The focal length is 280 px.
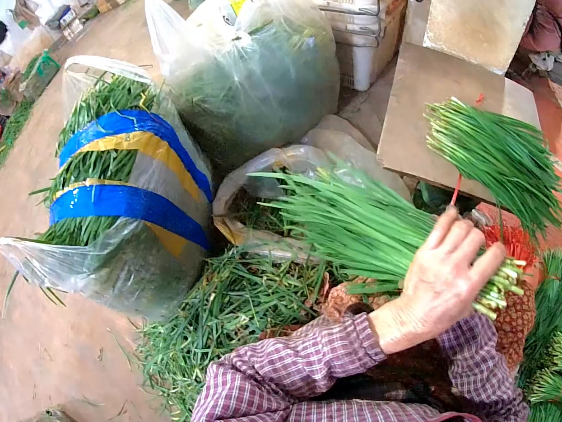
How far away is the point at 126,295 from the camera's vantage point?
0.54 m

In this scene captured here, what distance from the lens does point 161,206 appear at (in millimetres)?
542

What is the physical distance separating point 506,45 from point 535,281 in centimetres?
77.7

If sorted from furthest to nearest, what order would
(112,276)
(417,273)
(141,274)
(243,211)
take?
(243,211) > (141,274) > (112,276) > (417,273)

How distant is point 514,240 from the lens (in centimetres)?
65.4

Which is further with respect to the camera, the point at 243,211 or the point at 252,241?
the point at 243,211

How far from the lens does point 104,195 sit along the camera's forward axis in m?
0.44

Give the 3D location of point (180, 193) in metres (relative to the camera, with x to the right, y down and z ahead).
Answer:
(-0.233, -0.042, 0.611)

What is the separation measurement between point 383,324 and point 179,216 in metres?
0.51

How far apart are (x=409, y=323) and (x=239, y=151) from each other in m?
0.70

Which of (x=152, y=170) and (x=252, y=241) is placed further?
(x=252, y=241)

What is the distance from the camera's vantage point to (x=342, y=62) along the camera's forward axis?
0.98m

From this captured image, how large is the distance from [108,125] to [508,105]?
3.110 feet

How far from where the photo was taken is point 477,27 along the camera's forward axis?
0.48 m

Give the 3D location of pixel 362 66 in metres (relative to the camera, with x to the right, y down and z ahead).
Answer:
(0.297, -0.562, 0.933)

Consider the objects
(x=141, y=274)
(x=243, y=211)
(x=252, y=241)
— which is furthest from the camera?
(x=243, y=211)

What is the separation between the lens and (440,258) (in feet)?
0.72

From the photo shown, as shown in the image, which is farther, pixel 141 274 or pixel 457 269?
pixel 141 274

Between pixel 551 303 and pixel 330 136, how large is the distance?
93.5 cm

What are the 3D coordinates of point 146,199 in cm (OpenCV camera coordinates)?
(-26.5, -2.6, 49.9)

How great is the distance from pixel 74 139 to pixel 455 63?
1.00 metres

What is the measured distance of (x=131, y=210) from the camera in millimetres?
467

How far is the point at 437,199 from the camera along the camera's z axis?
0.54 m
